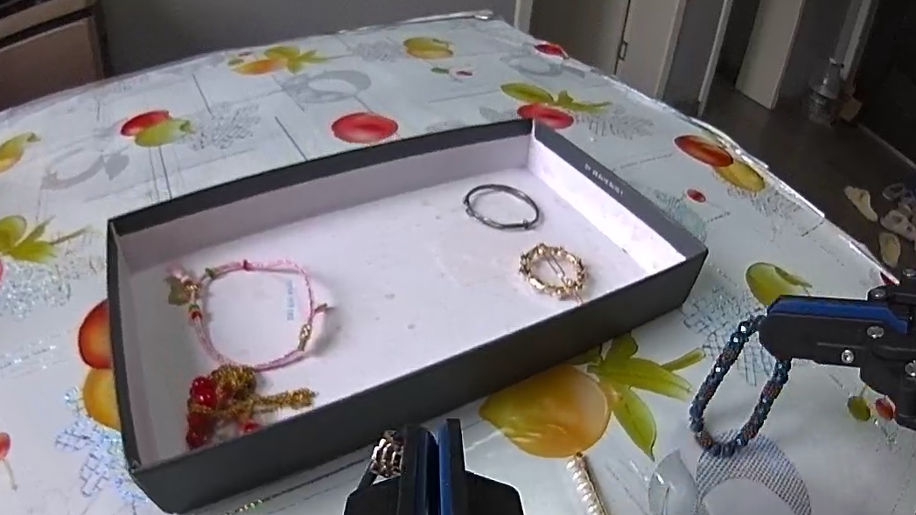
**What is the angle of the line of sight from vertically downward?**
51°

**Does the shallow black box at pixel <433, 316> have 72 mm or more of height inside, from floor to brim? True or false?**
false

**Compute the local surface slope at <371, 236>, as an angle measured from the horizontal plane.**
1°

